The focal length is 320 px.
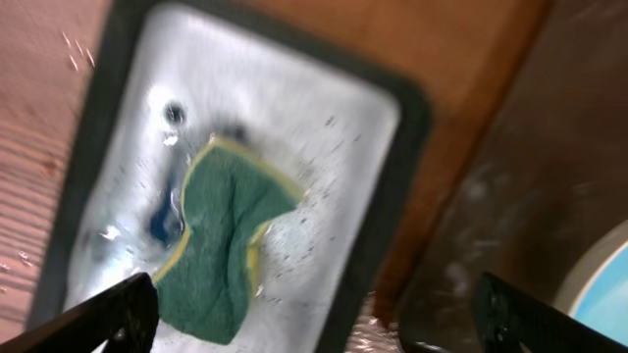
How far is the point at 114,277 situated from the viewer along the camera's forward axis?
0.206 meters

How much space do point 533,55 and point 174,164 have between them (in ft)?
0.928

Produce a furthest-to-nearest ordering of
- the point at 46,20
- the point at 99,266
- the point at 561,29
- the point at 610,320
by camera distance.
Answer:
the point at 610,320, the point at 561,29, the point at 99,266, the point at 46,20

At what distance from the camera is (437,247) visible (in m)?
0.263

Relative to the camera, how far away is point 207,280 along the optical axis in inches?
7.56

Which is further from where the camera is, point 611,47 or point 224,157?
point 611,47

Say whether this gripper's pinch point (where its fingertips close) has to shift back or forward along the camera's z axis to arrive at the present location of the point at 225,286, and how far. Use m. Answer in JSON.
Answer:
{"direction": "forward", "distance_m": 0.101}

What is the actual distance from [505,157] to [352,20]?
167 millimetres

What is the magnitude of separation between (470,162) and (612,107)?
14.8cm

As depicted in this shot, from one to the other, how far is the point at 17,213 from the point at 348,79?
224 mm

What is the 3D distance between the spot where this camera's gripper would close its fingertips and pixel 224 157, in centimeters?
11.2

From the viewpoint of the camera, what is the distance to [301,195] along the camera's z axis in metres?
0.225

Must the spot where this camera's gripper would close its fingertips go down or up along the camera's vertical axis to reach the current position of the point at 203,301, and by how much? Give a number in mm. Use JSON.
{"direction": "down", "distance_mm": 42}

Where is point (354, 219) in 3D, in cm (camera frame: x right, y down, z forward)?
(3.0, 3.1, 23.8)

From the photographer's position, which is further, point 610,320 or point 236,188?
point 610,320

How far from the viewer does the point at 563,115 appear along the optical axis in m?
0.268

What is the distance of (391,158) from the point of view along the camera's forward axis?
23.8 centimetres

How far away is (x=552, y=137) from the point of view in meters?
0.269

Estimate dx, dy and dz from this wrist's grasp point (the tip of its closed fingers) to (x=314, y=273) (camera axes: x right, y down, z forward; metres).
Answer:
(0.001, 0.038, 0.143)

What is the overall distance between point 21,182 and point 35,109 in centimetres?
4.5

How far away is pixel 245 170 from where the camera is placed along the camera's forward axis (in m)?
0.189

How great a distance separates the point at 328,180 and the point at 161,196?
0.111 m

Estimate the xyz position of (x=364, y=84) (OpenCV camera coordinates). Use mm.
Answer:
(35, -65, 222)

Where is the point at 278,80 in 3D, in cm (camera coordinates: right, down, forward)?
(-2.4, -6.3, 20.7)

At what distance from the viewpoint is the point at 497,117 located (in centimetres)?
25.4

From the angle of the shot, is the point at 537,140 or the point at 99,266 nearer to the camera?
the point at 99,266

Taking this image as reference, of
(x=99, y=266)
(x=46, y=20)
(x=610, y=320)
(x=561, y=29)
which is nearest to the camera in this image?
(x=46, y=20)
